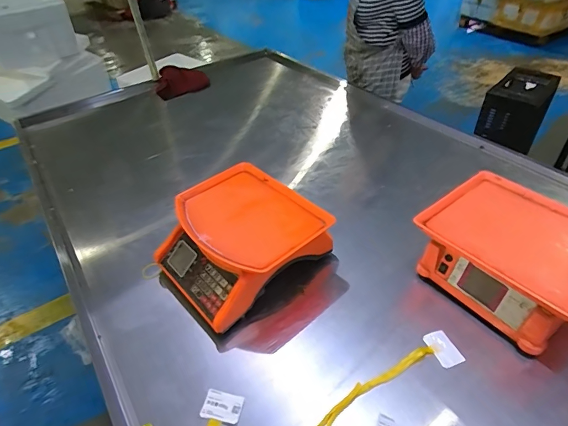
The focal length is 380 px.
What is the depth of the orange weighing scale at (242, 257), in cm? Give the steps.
Edges: (198, 313), (329, 212)
True size: about 33.0 cm
Apparent size = sqrt((329 - 198)^2 + (313 - 212)^2) = 165 px
Depth = focal length * true size / apparent size = 380 * 33.0 / 165 = 76.0 cm
